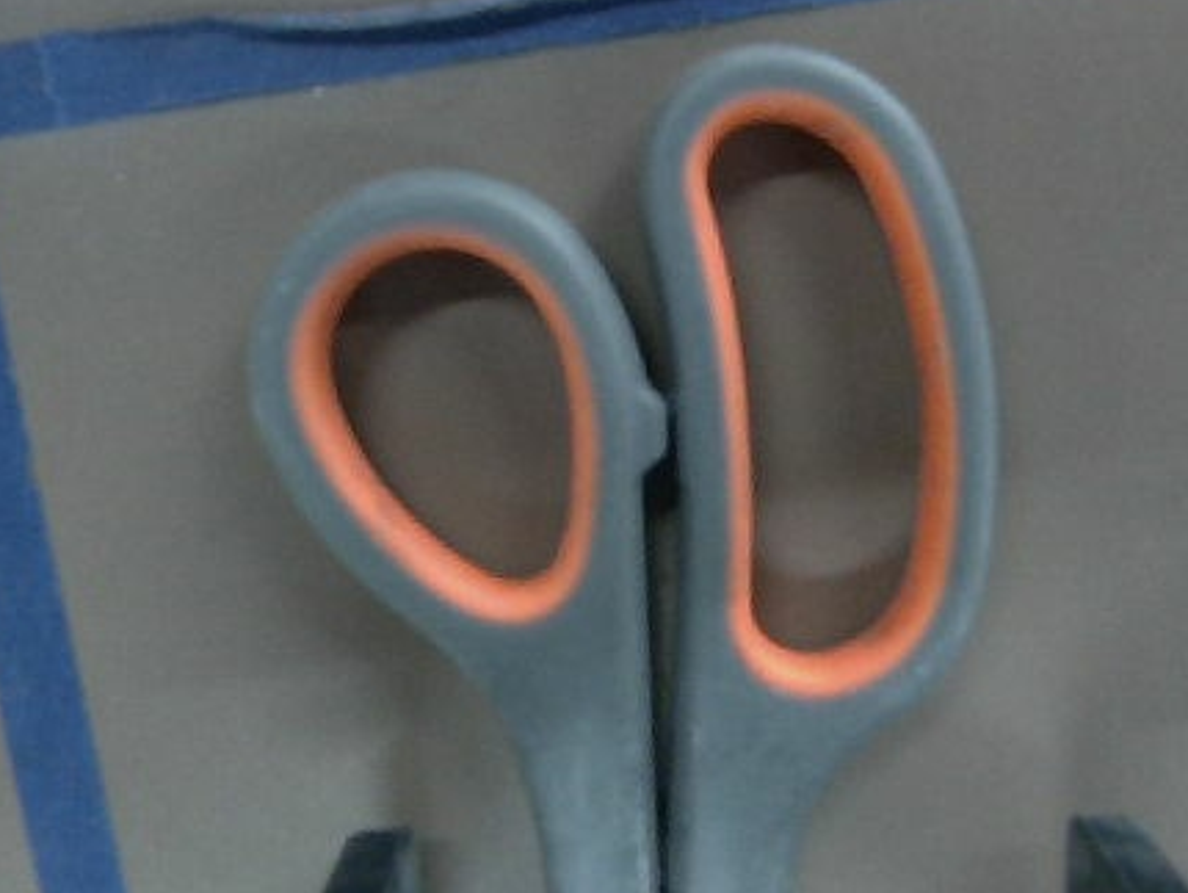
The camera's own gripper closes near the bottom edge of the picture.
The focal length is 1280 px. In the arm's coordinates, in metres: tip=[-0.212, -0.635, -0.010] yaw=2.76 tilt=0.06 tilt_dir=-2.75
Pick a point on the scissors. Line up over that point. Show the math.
Scissors: pixel (719, 728)
Where the gripper would land: (736, 876)
Error right in the picture ~ -0.003 m
Error up in the picture ~ 0.024 m
Picture right, in the arm's axes = (cos(yaw), sin(yaw)) = (cos(2.76), sin(2.76)) = (-0.928, 0.372)
Picture up, in the arm's axes = (-sin(yaw), cos(yaw)) = (-0.372, -0.928)
Move = error right * picture right + error up * picture up = -0.003 * (-0.928, 0.372) + 0.024 * (-0.372, -0.928) = (-0.006, -0.023) m
New position = tip + move = (-0.212, -0.635) + (-0.006, -0.023) = (-0.218, -0.658) m
Length of the move = sqrt((-0.006)**2 + (-0.023)**2) = 0.024 m
Lined up to begin with (within 0.02 m)? 0.024 >= 0.02, so no
